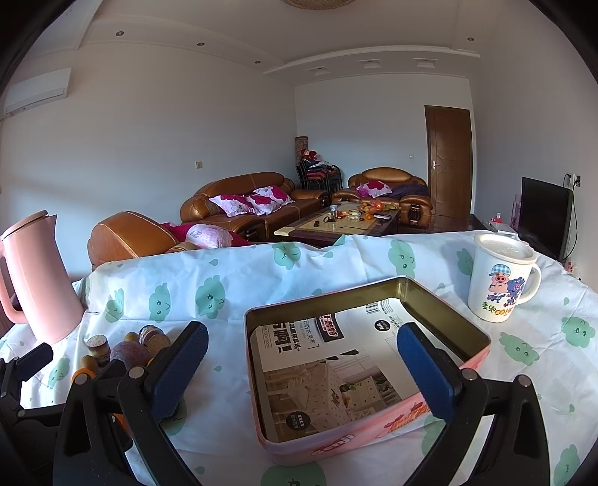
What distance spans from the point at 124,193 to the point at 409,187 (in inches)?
151.14

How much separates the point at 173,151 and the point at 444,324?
2.881 m

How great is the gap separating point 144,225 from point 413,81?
4.640 m

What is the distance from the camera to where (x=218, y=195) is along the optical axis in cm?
255.1

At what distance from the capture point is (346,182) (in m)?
4.283

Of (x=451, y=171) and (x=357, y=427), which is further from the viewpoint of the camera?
(x=451, y=171)

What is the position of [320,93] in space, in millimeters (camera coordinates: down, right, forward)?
(-3302, 391, 3757)

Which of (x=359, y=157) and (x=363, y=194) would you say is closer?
(x=363, y=194)

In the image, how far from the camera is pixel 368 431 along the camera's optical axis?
0.111m

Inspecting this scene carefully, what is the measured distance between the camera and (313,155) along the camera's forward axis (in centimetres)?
410.9

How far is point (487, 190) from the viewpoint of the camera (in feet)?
8.588

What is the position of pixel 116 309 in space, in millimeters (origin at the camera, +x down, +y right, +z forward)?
(87, -310, 284)

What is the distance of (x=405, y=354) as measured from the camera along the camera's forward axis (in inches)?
3.69

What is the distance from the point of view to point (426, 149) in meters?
3.383

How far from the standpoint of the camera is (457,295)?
0.281 metres

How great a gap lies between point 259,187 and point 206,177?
0.789 metres

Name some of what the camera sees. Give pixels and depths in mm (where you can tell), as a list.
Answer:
- printed paper liner (336, 359): 212 mm
- pink tin (369, 428): 110 mm
- mug (501, 280)

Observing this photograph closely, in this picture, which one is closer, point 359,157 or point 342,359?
point 342,359
